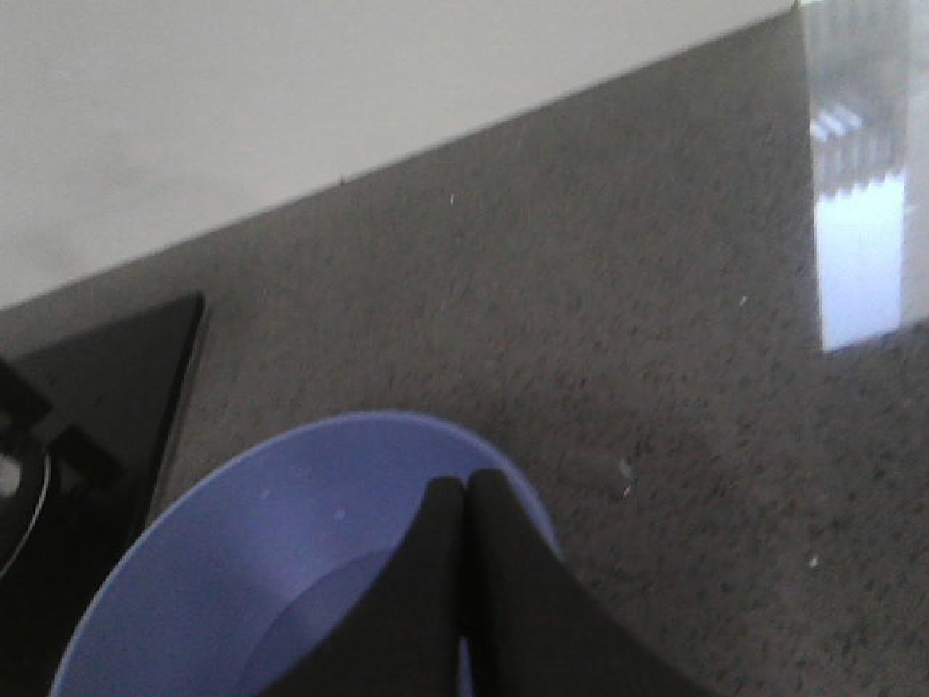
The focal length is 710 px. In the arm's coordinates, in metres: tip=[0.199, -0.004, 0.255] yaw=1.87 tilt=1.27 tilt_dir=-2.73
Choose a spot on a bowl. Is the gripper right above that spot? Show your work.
Bowl: pixel (291, 552)
Going straight down, the gripper lands: below the image
Error right in the image: about -0.108 m
Error up in the image: about 0.084 m
Image right, in the arm's axes = (cos(yaw), sin(yaw)) = (cos(1.87), sin(1.87)) = (-0.295, 0.956)
Image up, in the arm's axes = (-sin(yaw), cos(yaw)) = (-0.956, -0.295)
Move = error right * image right + error up * image up = -0.108 * (-0.295, 0.956) + 0.084 * (-0.956, -0.295) = (-0.048, -0.128) m
Target = tip + move = (0.199, -0.004) + (-0.048, -0.128) = (0.151, -0.132) m
Length of the move = sqrt((-0.048)^2 + (-0.128)^2) = 0.137 m
Lined up (within 0.02 m)? 0.137 >= 0.02, so no
